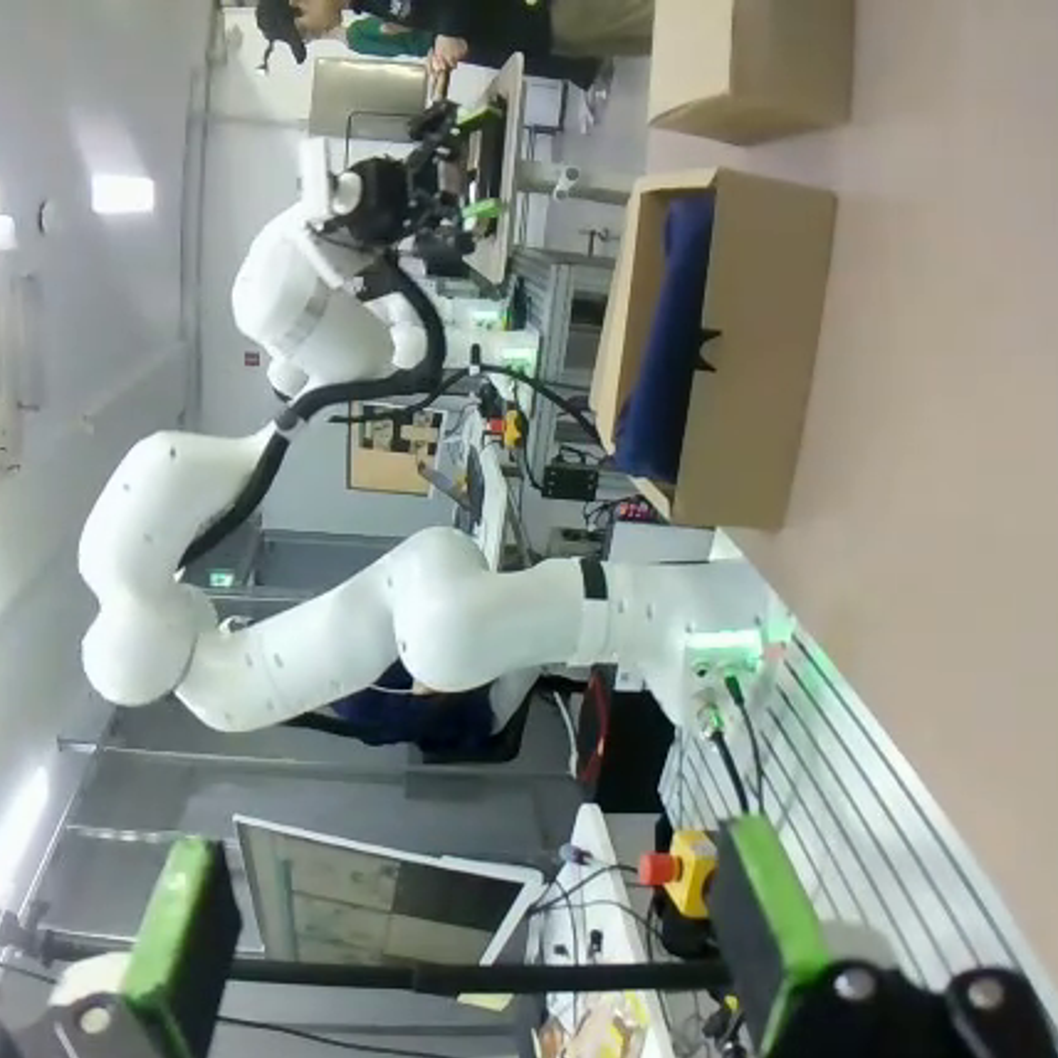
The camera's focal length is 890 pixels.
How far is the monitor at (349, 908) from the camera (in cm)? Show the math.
Real size ≈ 31.1 cm
Opposite edges: (251, 886), (490, 941)
Apparent size = √((490 - 251)² + (941 - 886)²) = 245 px
Distance from the camera = focal length · real size / apparent size = 890 · 31.1 / 245 = 113.0 cm
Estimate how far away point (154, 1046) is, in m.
0.086
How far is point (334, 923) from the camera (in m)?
1.092
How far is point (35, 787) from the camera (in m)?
3.338
